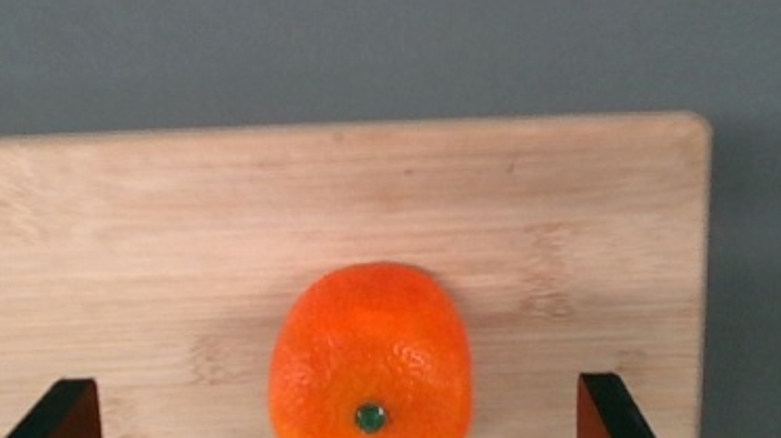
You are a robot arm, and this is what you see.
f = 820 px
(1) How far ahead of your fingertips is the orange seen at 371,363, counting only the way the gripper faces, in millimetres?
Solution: 79
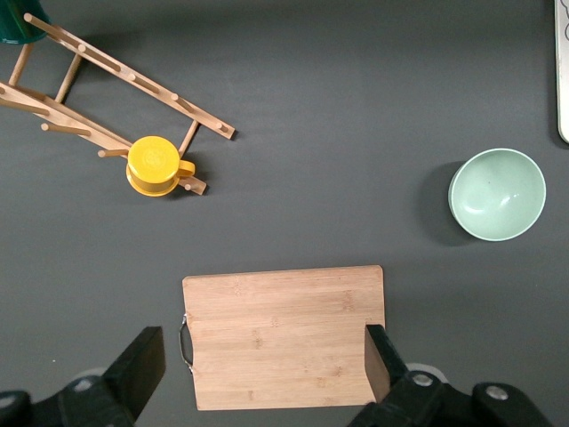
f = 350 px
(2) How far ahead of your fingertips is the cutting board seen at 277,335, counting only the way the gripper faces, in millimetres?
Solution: 401
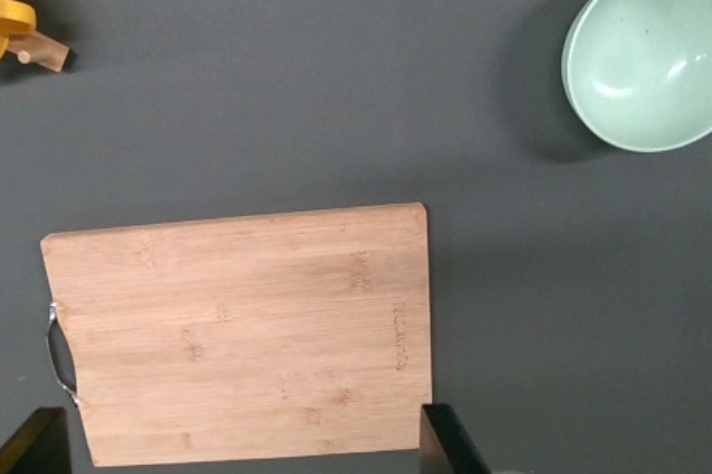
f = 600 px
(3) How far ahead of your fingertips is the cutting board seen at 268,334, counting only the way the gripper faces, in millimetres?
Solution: 371
